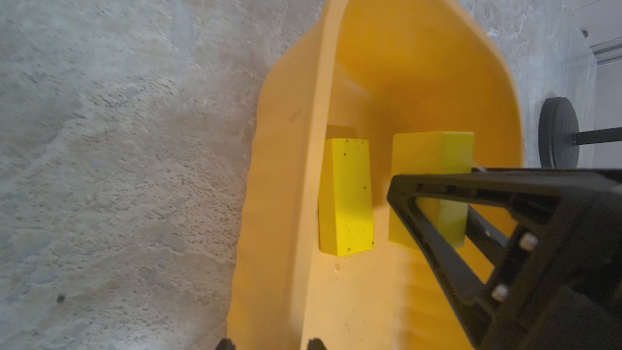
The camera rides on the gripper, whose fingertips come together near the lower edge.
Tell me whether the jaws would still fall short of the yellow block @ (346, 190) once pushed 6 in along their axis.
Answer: no
